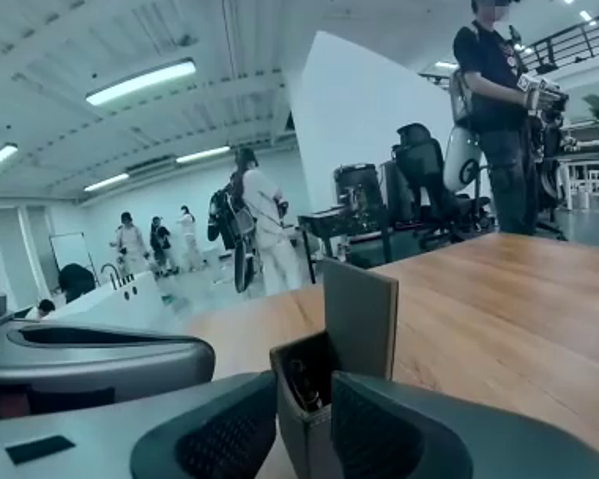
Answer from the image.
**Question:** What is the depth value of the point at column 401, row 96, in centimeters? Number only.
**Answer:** 367.1

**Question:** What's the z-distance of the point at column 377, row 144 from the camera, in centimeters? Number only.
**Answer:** 348.0

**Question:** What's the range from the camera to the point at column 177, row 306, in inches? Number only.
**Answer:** 121.0

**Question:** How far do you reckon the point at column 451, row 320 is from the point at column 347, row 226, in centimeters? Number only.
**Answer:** 126.8

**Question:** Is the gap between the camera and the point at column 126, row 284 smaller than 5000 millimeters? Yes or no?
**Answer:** Yes.

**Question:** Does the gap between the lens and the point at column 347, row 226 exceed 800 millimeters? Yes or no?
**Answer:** Yes.

